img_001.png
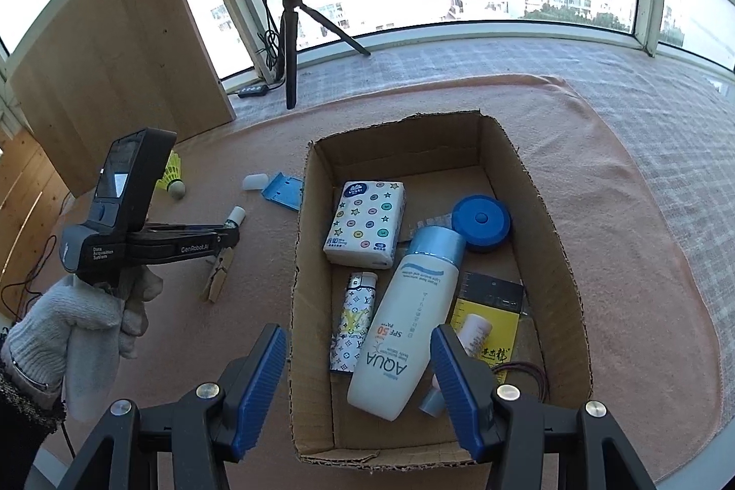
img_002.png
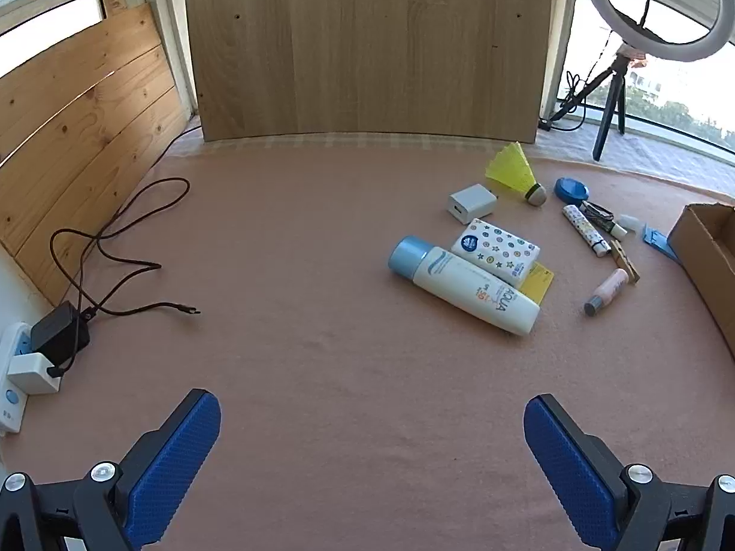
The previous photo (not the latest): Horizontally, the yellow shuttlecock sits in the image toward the left.
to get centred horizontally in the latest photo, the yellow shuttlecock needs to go left.
